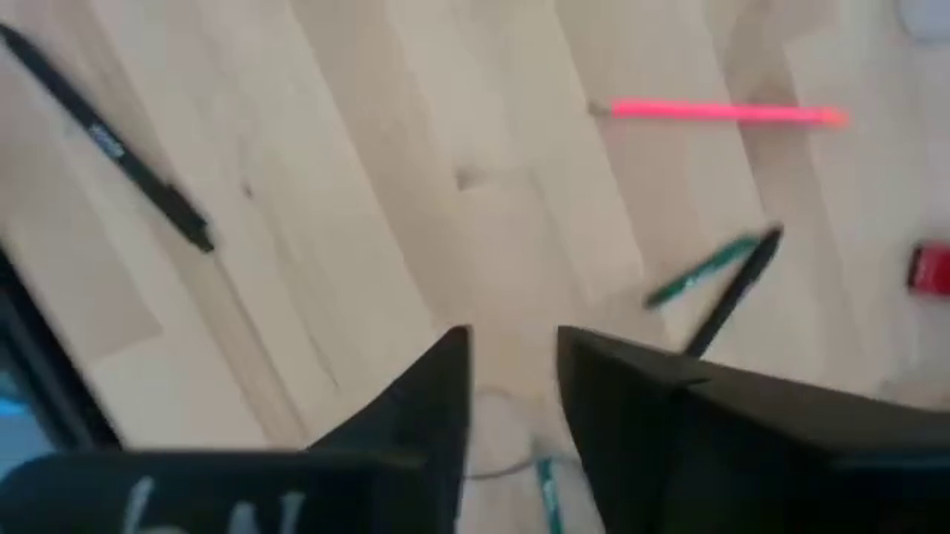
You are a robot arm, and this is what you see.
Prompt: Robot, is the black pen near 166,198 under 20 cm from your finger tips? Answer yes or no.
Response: No.

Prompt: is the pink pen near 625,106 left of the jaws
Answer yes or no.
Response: No.

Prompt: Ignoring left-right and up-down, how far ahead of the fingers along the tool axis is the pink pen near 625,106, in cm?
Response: Around 22.2 cm.

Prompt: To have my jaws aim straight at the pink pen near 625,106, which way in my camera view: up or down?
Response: Up.

